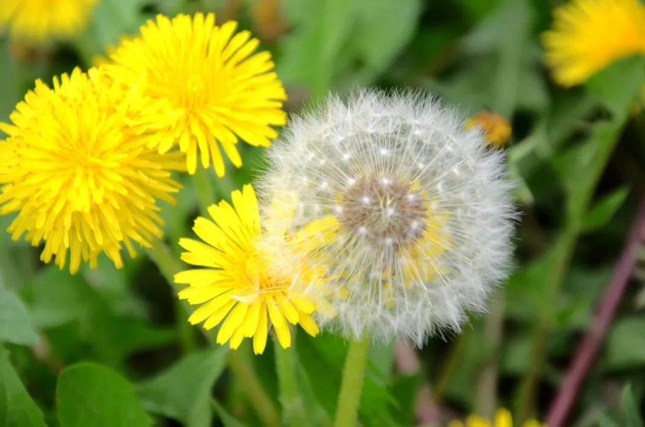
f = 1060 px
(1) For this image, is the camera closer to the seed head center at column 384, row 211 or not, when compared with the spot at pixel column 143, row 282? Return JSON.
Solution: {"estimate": true}
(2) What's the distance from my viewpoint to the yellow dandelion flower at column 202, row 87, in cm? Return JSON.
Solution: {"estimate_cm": 20.4}
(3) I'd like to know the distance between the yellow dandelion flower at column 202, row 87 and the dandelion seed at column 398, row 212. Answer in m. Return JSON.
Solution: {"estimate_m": 0.046}
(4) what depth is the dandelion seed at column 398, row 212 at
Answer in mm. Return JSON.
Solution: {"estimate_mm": 188}
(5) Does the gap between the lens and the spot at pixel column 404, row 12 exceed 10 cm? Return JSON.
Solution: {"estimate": true}
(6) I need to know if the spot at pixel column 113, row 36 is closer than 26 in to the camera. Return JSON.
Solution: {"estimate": true}
